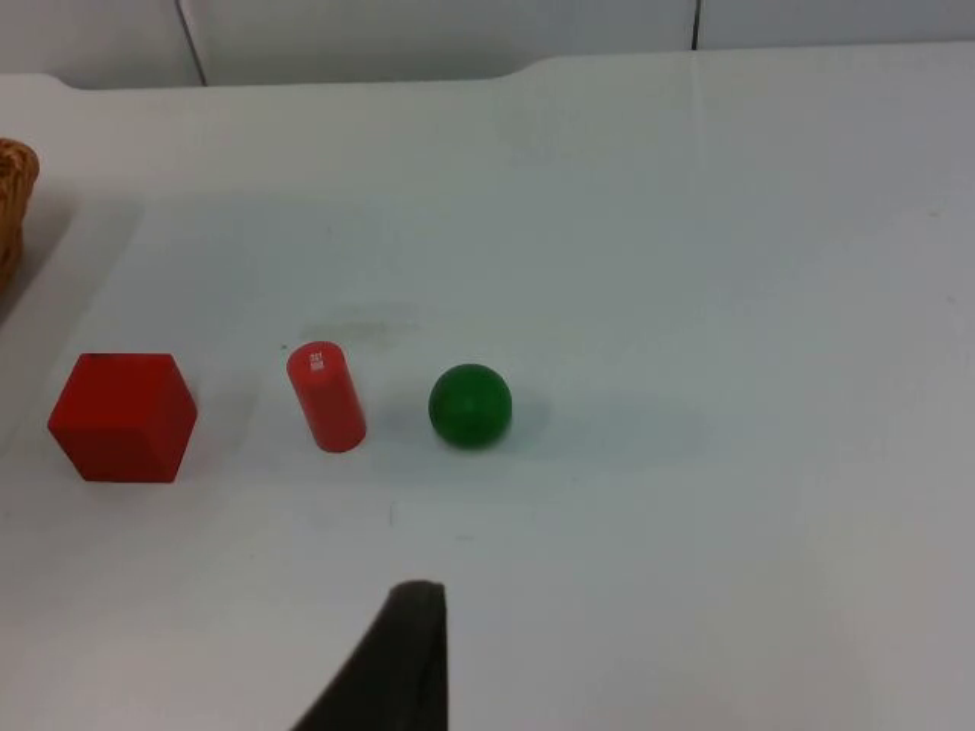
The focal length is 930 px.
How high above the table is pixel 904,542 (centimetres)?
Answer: 0.0 cm
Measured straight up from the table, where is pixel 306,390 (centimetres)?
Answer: 5.2 cm
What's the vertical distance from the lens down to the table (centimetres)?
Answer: 38.7 cm
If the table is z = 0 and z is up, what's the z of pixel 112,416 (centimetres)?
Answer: 4.7 cm
